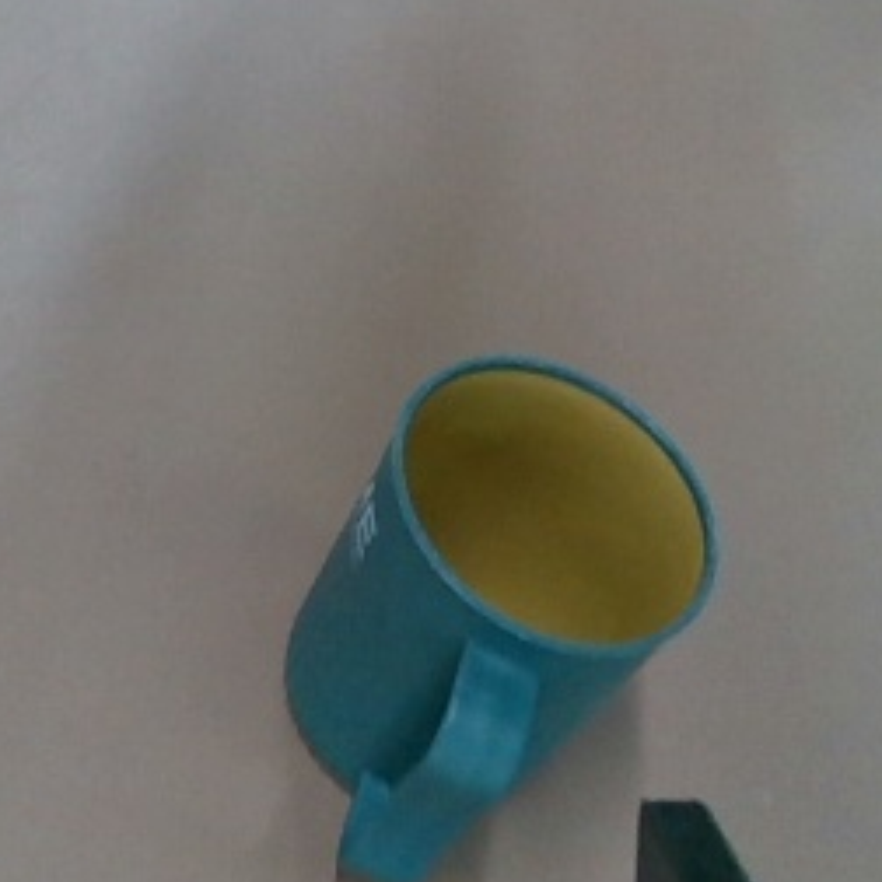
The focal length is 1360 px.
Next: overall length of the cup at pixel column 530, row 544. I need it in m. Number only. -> 0.116
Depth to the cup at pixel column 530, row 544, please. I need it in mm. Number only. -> 351
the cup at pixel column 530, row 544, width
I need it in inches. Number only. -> 2.7
